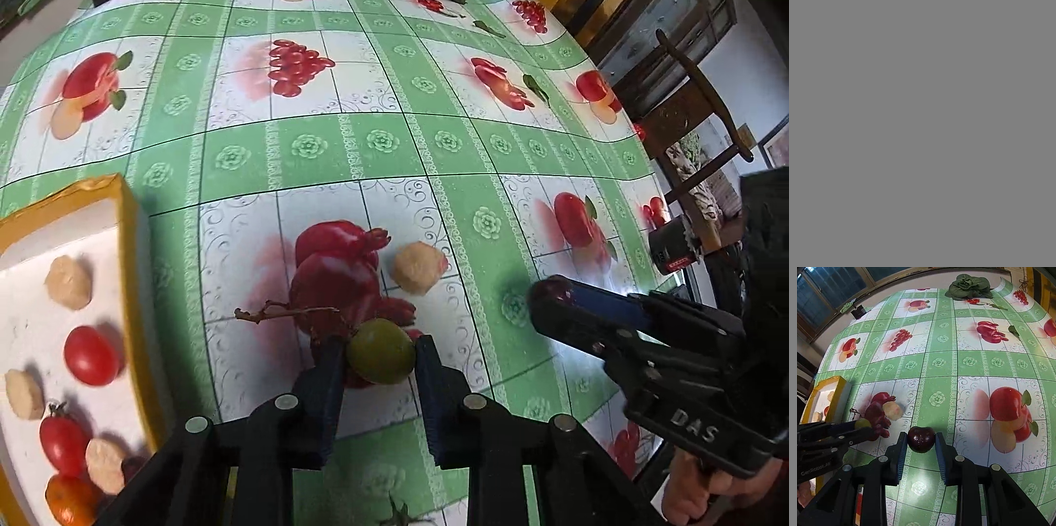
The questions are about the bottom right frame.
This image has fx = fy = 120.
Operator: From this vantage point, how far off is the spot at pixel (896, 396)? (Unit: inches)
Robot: The range from the camera to the spot at pixel (896, 396) is 7.8in.
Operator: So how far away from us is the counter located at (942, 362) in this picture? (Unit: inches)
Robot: The counter located at (942, 362) appears at a camera distance of 7.9in.
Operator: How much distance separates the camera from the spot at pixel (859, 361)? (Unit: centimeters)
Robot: The range from the camera to the spot at pixel (859, 361) is 29.2cm.
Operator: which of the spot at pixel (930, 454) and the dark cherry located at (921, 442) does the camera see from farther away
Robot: Looking at the spot at pixel (930, 454) and the dark cherry located at (921, 442), the one further back is the spot at pixel (930, 454).
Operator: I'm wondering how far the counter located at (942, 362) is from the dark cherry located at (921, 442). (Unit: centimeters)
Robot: The Euclidean distance from the dark cherry located at (921, 442) to the counter located at (942, 362) measures 14.0cm.
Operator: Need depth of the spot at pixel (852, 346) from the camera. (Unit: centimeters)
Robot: The spot at pixel (852, 346) appears at a camera distance of 31.4cm.
